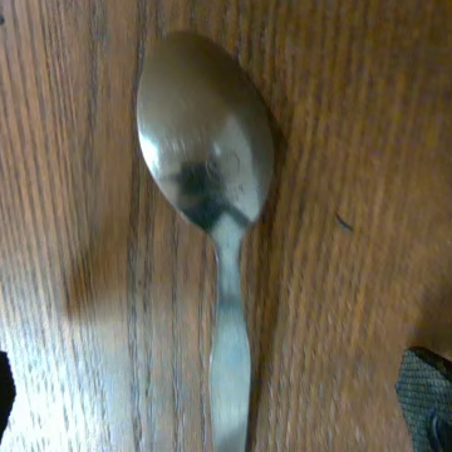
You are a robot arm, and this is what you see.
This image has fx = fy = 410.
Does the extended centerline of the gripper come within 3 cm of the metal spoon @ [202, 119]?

no

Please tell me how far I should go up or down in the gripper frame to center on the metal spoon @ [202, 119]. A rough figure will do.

up: 6 cm

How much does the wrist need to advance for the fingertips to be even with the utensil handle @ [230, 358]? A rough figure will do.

1 cm

